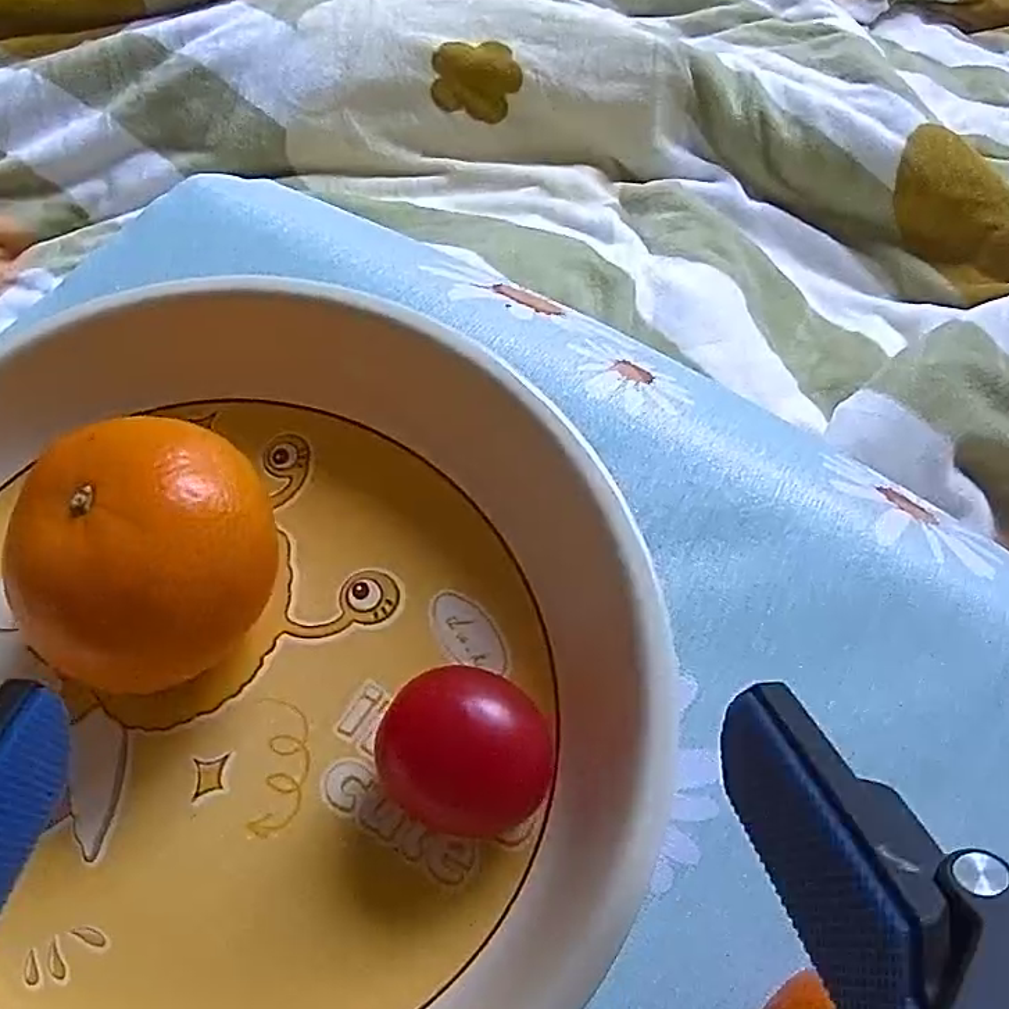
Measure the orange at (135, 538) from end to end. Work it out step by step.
Physical span: about 5.5 cm
Edges: (111, 419), (168, 692)
Span in the image = sqrt((168 - 111)^2 + (692 - 419)^2) = 279 px
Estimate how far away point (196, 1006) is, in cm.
14.3
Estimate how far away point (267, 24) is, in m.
0.580
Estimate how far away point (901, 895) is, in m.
0.064
